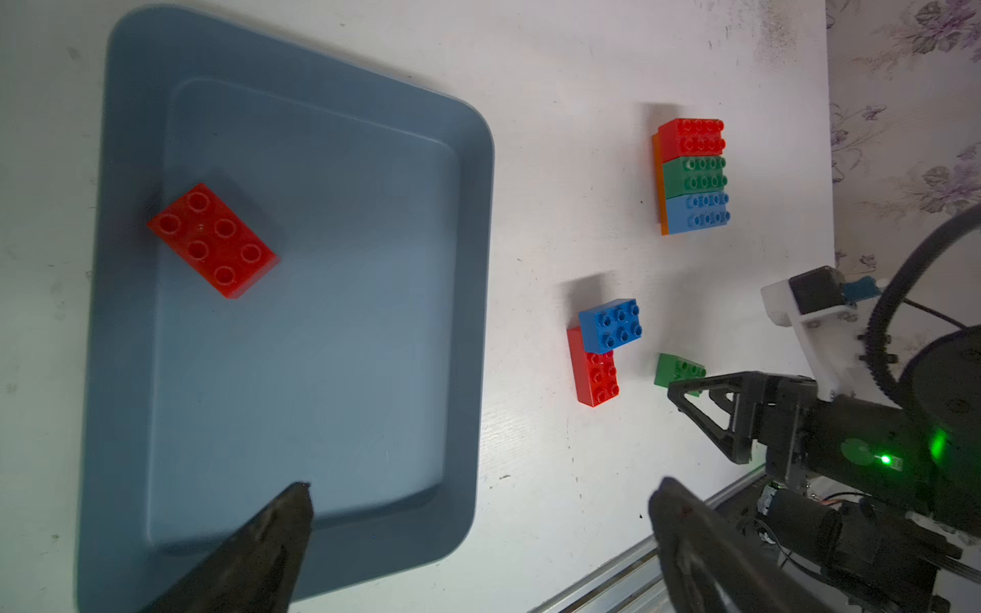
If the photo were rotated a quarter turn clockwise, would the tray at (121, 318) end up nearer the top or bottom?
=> top
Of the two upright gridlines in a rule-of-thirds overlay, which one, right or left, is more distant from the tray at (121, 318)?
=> right
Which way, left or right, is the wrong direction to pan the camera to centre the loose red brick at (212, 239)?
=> right
